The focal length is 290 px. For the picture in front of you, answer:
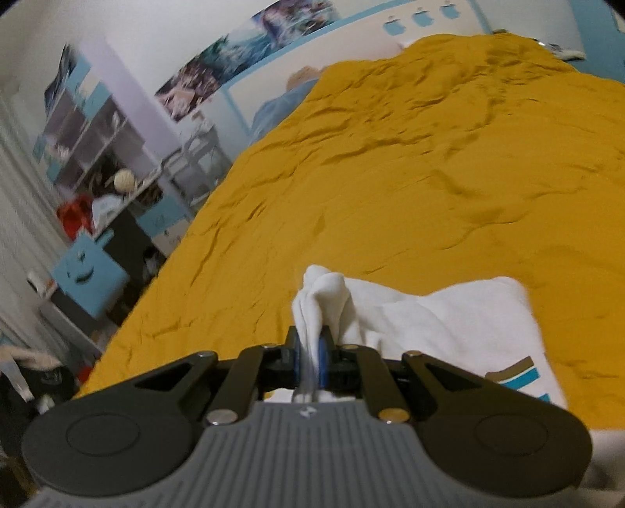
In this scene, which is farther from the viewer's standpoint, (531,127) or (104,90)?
(104,90)

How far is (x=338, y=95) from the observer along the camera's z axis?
1.037 m

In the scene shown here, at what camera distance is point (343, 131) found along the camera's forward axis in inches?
36.77

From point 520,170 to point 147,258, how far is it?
2521mm

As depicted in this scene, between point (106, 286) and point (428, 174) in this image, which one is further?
point (106, 286)

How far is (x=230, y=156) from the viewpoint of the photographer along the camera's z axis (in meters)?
1.849

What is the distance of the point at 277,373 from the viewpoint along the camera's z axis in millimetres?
93

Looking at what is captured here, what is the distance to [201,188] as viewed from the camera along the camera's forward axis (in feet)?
5.552

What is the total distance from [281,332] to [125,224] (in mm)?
2046

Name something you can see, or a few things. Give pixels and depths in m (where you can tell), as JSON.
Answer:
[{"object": "mustard-yellow bedspread", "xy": [390, 187], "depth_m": 0.536}, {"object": "blue smiling-face box", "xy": [90, 281], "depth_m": 1.422}, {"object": "small white garment", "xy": [449, 328]}]

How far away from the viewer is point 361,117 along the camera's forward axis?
0.951 m

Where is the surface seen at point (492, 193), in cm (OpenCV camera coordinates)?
(27.4, -10.7, 36.9)

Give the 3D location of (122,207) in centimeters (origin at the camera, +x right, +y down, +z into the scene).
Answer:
(-125.0, -38.3, 164.7)

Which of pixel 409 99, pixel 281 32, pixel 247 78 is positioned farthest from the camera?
pixel 247 78

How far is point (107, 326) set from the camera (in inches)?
78.09

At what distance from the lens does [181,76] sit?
1486 mm

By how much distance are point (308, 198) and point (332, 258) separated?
280 millimetres

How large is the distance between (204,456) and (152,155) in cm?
201.4
